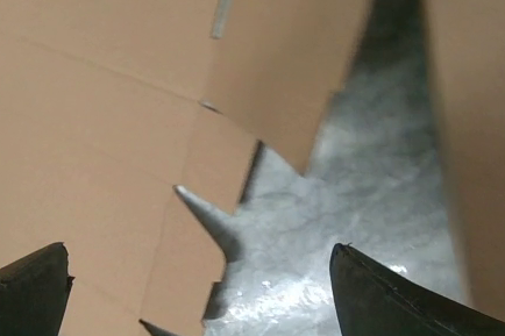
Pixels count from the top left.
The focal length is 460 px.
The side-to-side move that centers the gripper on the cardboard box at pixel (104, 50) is 2 inches to the left.
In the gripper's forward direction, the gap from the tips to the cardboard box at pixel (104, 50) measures 6 inches.
